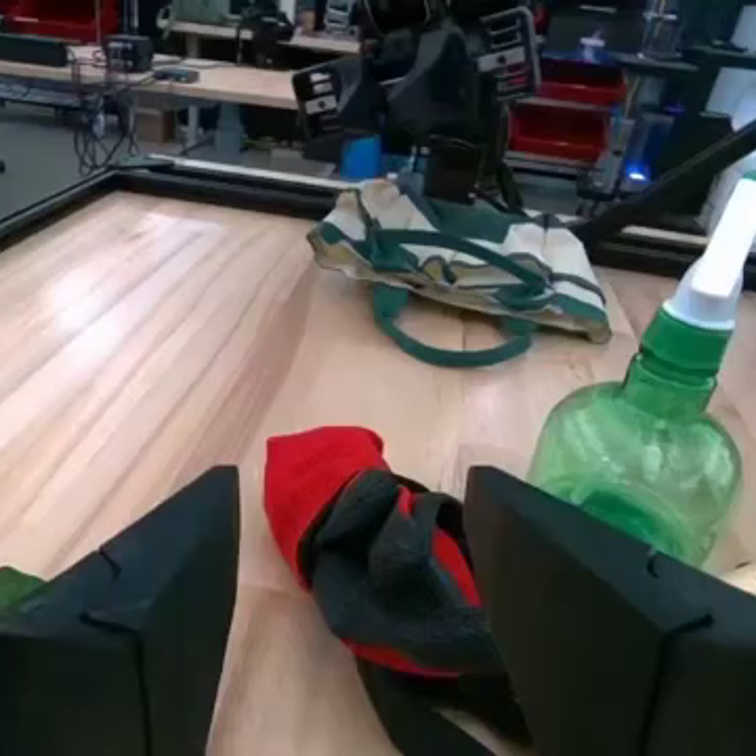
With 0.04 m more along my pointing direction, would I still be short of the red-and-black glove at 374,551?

yes

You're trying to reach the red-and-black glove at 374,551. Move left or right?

right

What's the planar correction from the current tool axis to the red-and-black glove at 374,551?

0.016 m to the right, 0.073 m down

